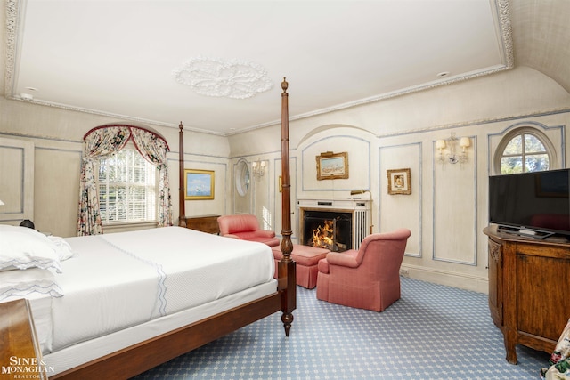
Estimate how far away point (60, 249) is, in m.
2.344
